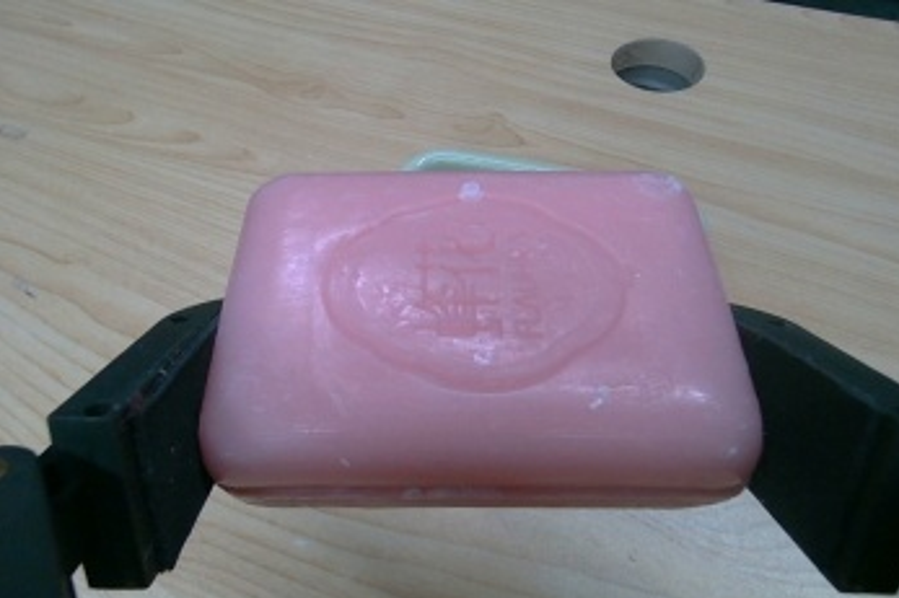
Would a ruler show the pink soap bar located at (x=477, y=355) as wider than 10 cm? no
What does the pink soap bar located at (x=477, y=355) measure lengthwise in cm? roughly 7.4 cm
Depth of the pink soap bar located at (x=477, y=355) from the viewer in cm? roughly 7.6 cm
